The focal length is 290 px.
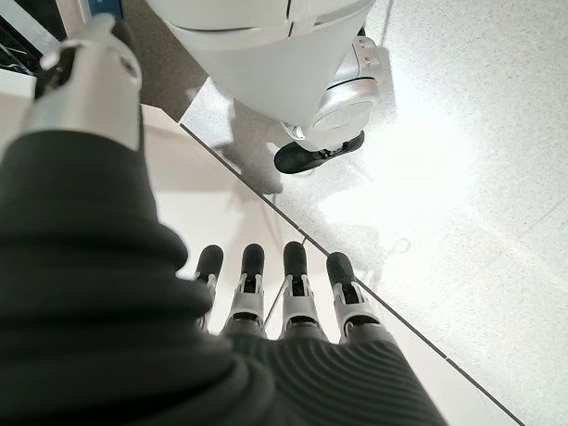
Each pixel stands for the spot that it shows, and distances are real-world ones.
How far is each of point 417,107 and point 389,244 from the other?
0.274m

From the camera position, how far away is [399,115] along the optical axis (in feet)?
1.878

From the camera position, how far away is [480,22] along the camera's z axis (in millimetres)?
530

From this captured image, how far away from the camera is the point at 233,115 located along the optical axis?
1.943ft

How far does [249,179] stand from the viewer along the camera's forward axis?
2.033 ft

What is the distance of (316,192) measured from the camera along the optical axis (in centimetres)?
61.5

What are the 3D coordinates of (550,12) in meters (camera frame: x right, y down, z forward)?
(0.452, -0.343, 0.514)

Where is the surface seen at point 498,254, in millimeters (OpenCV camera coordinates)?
(408, 77, 606)

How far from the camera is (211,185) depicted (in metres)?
0.416

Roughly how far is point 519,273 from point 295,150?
0.489m

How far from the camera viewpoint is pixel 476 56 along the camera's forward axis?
0.540 m

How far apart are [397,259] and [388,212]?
0.331ft

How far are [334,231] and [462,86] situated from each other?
1.162ft

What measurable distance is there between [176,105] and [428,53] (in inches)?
19.48

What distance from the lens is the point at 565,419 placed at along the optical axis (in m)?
0.657

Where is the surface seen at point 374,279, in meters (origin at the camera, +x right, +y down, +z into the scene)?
(0.191, 0.138, 0.642)

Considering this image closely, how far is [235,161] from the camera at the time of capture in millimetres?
613

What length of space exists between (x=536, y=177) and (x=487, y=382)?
42.2 cm
